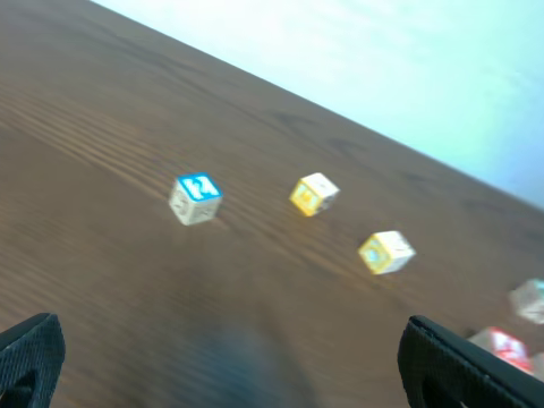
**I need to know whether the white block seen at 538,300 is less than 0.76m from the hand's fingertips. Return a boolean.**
true

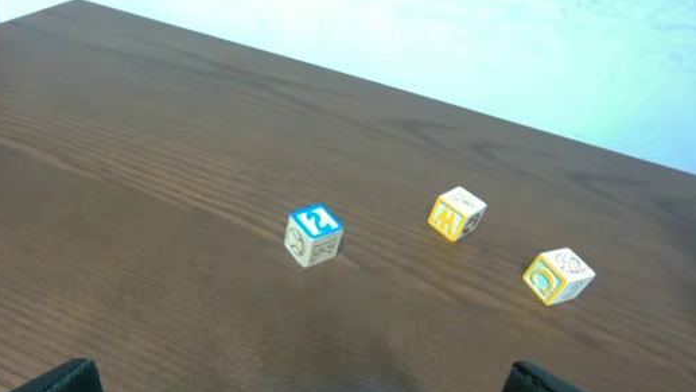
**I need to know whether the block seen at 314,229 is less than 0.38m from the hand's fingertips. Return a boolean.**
true

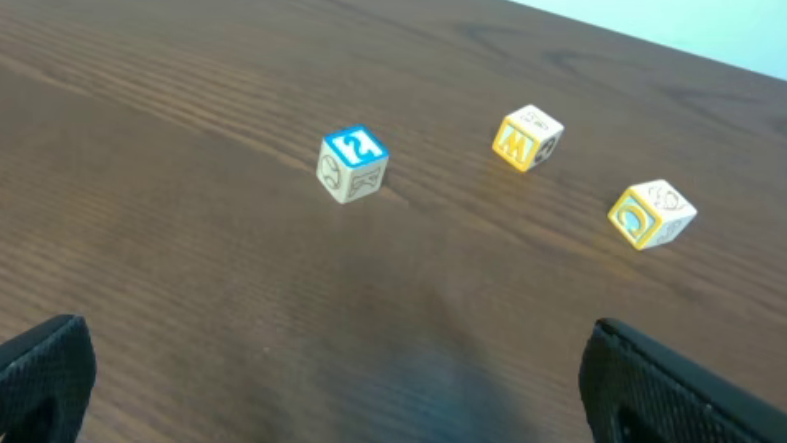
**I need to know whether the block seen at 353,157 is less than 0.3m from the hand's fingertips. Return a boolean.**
true

